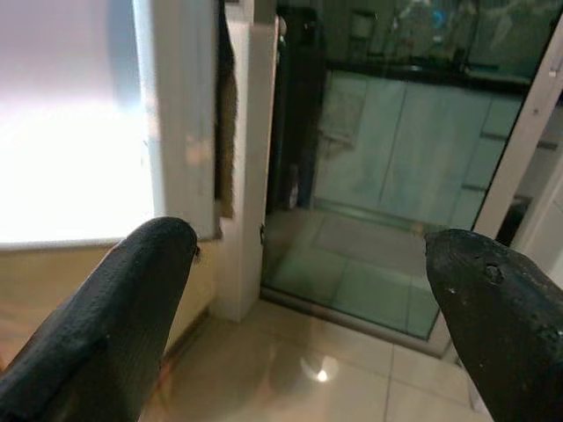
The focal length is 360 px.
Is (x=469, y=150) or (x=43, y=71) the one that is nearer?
(x=43, y=71)

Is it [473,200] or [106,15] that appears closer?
[106,15]

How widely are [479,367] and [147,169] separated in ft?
1.005

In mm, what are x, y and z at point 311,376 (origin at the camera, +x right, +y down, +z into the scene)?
(78, 447, 941)

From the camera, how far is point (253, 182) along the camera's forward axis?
2.974ft

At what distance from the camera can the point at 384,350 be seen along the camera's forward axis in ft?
3.346

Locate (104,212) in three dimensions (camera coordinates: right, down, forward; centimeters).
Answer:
(-15.7, 0.4, 31.4)

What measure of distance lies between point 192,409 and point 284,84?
0.851 m

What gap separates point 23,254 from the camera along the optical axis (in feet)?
0.927

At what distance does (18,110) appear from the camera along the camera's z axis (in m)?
0.289

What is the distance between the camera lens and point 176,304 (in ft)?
0.289

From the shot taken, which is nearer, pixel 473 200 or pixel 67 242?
pixel 67 242

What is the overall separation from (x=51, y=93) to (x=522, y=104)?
89.8cm

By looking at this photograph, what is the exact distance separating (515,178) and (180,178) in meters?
0.812

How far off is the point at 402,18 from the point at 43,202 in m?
0.893

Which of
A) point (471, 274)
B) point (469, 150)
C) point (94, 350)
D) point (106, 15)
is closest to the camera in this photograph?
point (94, 350)

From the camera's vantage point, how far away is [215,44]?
29.2cm

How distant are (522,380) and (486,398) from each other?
0.52 inches

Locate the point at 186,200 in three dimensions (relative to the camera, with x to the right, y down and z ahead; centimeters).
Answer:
(-8.7, -0.7, 32.6)

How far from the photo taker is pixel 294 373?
0.945m

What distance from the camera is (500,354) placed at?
7.0 centimetres

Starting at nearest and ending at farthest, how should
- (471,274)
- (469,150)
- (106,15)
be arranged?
(471,274), (106,15), (469,150)

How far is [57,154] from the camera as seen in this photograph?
311 mm
